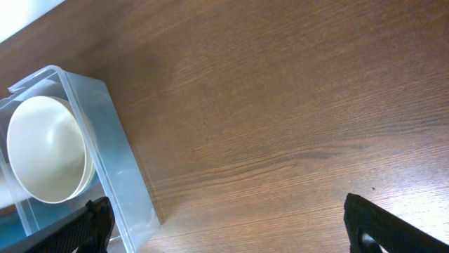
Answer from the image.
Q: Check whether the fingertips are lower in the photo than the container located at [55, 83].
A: yes
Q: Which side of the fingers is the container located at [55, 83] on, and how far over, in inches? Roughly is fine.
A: left 10
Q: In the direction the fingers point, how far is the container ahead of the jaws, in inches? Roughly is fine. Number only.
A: 11
